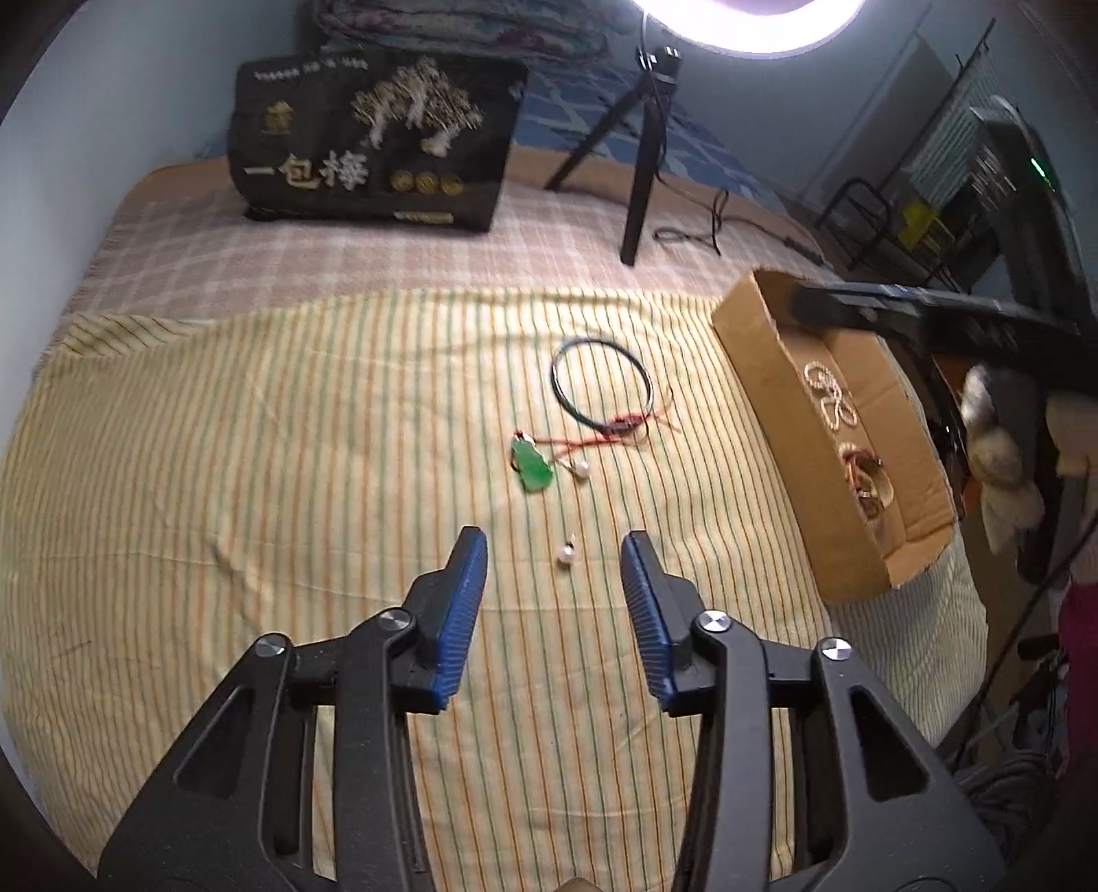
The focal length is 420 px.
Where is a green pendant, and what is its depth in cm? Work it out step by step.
Pixel: (535, 472)
Endpoints: (516, 437), (544, 489)
Apparent size = sqrt((544 - 516)^2 + (489 - 437)^2) = 59 px
Physical size ≈ 3.3 cm
Distance from the camera = focal length * physical size / apparent size = 420 * 3.3 / 59 = 23.5 cm
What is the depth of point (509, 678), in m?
0.176
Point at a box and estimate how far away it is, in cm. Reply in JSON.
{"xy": [856, 556], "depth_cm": 20.6}
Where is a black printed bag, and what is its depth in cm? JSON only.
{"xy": [375, 131], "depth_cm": 23.4}
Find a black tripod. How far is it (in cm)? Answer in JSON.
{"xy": [657, 81], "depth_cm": 24.8}
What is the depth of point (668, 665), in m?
0.070
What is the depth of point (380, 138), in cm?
23.9
